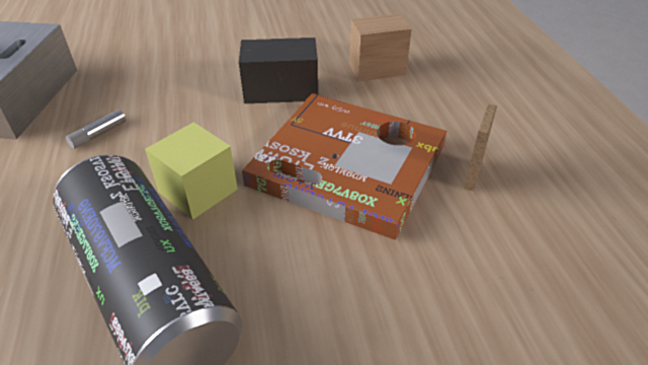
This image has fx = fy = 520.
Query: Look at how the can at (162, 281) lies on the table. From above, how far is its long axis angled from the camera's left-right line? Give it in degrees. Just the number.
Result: 55
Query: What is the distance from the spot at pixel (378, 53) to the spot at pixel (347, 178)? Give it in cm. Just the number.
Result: 14.6
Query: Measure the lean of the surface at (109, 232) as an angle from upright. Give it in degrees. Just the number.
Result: 73
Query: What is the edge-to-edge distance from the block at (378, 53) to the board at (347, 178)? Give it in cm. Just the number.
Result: 5.2
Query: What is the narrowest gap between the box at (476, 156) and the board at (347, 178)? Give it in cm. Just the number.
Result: 2.3
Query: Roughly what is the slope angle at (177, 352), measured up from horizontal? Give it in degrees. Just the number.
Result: 90
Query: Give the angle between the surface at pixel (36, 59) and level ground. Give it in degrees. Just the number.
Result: 90
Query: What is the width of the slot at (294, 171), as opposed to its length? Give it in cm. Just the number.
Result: 1.4
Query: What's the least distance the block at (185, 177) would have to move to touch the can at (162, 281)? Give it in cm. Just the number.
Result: 0.9
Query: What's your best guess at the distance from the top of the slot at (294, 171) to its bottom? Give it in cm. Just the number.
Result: 1.2
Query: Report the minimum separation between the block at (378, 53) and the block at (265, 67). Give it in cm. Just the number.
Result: 3.4
